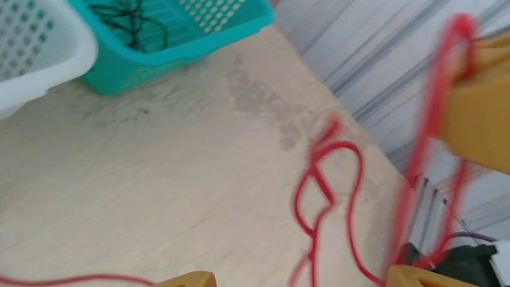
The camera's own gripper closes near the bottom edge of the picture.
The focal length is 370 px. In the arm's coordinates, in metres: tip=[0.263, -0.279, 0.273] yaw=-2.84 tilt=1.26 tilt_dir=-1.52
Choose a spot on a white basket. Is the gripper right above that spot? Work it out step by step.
White basket: pixel (49, 47)
Where the gripper would land: below the picture
Offset right in the picture ≈ -0.115 m
Offset up in the picture ≈ 0.213 m
Picture right, in the arm's axes = (cos(yaw), sin(yaw)) = (cos(-2.84), sin(-2.84)) = (-0.955, -0.297)
Picture up, in the arm's axes = (-sin(yaw), cos(yaw)) = (0.297, -0.955)
Move = offset right × picture right + offset up × picture up = -0.115 × (-0.955, -0.297) + 0.213 × (0.297, -0.955) = (0.173, -0.169) m
New position = tip + move = (0.263, -0.279) + (0.173, -0.169) = (0.436, -0.448) m
Distance to move = √(0.173² + (-0.169)²) = 0.242 m
Lined up (within 0.02 m)? 0.242 ≥ 0.02, so no
